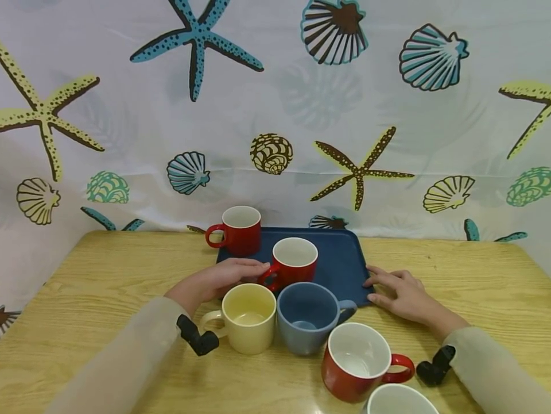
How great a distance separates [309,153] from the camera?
57.6cm

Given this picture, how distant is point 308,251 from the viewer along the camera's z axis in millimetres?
538

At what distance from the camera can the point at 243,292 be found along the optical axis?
0.464 metres

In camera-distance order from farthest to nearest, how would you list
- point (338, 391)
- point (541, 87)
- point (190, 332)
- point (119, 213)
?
point (119, 213)
point (541, 87)
point (338, 391)
point (190, 332)

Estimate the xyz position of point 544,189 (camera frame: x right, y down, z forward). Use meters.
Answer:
(0.522, -0.038, 0.616)

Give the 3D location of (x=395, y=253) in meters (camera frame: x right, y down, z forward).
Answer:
(0.260, 0.112, 0.679)

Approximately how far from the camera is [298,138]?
1.820ft

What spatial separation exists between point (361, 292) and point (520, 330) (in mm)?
260

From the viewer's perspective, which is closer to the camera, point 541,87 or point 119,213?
point 541,87

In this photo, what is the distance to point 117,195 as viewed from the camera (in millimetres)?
615

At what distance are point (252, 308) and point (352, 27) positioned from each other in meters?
0.486

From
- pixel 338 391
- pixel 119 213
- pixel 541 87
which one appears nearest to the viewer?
pixel 338 391

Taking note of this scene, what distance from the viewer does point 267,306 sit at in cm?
49.0

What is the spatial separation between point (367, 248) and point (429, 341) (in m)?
0.232

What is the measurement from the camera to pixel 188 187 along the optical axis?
24.76 inches

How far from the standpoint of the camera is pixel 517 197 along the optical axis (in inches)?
24.89

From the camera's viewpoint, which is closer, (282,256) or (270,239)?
(282,256)

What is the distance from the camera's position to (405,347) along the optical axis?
0.492 meters

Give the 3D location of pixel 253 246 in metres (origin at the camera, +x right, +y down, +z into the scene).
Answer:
(-0.048, 0.096, 0.661)

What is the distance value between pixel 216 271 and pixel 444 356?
344 millimetres

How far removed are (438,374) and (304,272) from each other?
0.809 ft

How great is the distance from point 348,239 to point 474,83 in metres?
0.387

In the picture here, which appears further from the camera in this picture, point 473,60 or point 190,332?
point 473,60
